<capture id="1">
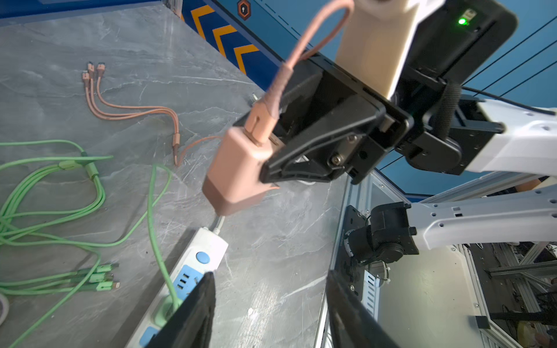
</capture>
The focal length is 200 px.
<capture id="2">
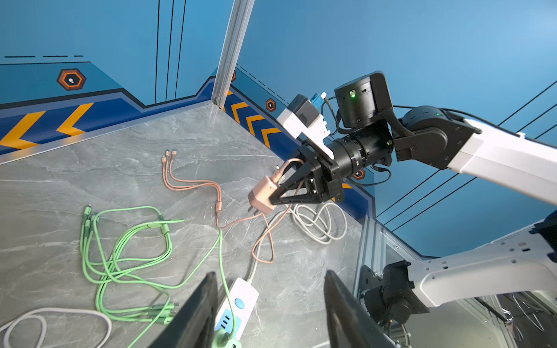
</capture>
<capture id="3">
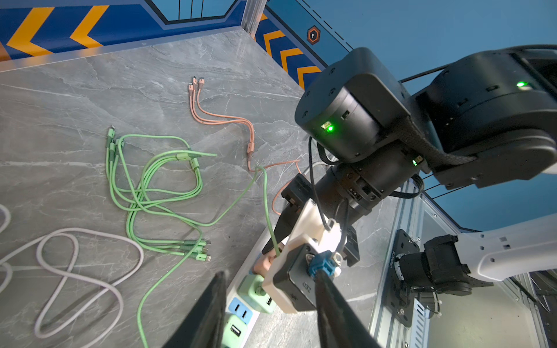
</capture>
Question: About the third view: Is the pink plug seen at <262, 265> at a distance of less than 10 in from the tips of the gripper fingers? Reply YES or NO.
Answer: YES

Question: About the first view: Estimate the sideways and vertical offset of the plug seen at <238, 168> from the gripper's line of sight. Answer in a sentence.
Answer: To center the plug seen at <238, 168> on the tool axis, the gripper moves 0.7 in left and 1.6 in up.

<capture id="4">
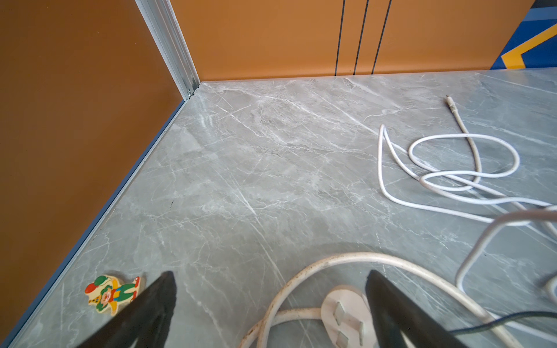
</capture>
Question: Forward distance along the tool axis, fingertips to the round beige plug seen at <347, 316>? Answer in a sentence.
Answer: Projected onto the approach axis, the distance from the fingertips to the round beige plug seen at <347, 316> comes to 0.6 in.

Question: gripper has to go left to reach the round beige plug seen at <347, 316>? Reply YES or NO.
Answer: NO

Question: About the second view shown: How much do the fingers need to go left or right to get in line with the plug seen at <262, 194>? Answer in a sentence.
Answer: The TCP must translate sideways to align with the plug seen at <262, 194>, by 0.4 in left.

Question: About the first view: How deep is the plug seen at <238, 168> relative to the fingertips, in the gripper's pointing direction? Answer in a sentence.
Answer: The fingertips would draw even with the plug seen at <238, 168> after a forward move of 1.3 in.

